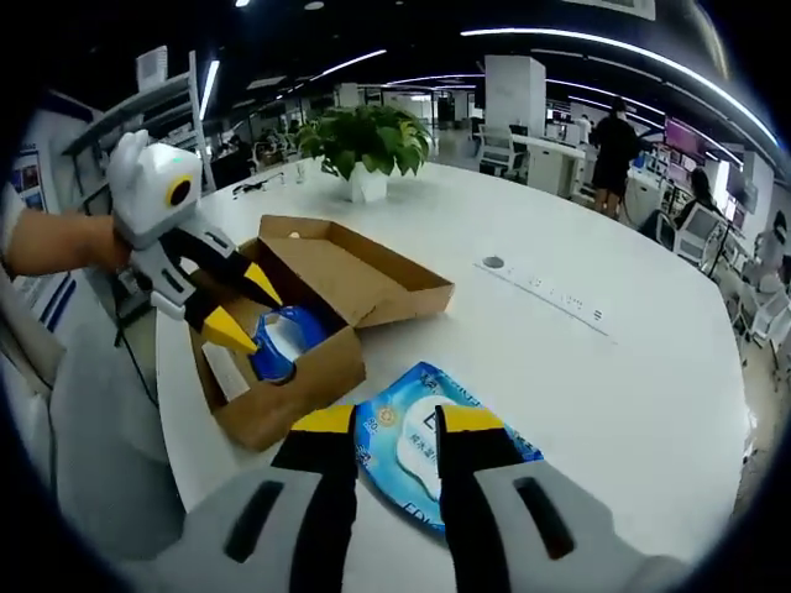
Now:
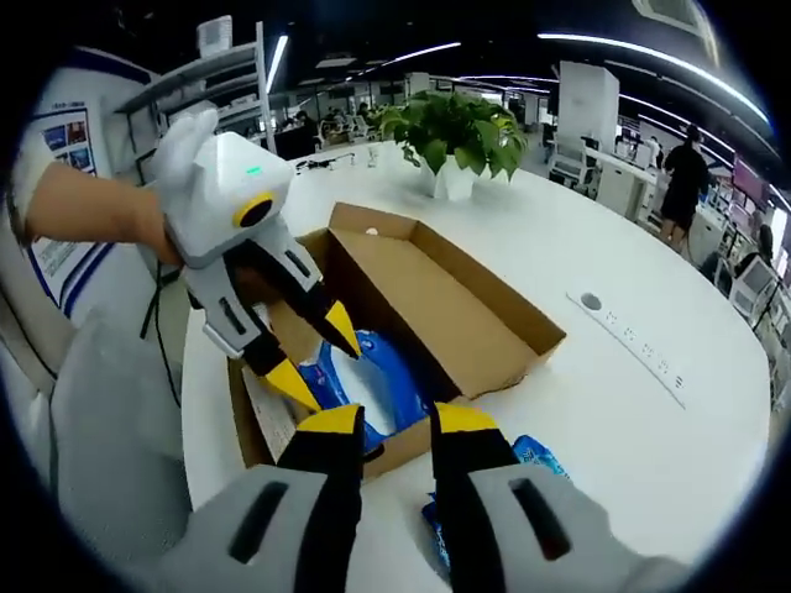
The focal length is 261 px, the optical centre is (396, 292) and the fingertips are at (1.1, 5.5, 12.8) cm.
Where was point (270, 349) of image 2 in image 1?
[205, 300]
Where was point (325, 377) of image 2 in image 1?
[263, 342]
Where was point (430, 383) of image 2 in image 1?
[334, 328]
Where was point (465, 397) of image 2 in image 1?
[350, 326]
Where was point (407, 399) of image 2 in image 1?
[316, 340]
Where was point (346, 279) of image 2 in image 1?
[273, 272]
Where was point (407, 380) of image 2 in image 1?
[318, 329]
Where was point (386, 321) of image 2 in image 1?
[303, 296]
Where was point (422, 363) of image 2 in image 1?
[326, 315]
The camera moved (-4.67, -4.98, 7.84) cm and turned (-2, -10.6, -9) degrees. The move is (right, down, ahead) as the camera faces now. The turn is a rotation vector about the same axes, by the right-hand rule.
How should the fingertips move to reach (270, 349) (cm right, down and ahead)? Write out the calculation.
In image 1: (205, 300)
Lens distortion: too large to triangulate
Estimated depth ≈ 15.3 cm
Right of the camera ≈ -8.2 cm
Down from the camera ≈ 3.7 cm
From the fingertips = (right, down, depth) - fingertips = (-8.2, 3.7, 15.3) - (1.1, 5.5, 12.8) = (-9.3, -1.8, 2.5) cm
Between the fingers? no
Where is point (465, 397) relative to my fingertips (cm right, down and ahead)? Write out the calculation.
In image 1: (350, 326)
Lens distortion: too large to triangulate
Estimated depth ≈ 15.7 cm
Right of the camera ≈ 4.5 cm
Down from the camera ≈ 6.9 cm
From the fingertips = (right, down, depth) - fingertips = (4.5, 6.9, 15.7) - (1.1, 5.5, 12.8) = (3.4, 1.4, 2.9) cm
Between the fingers? no
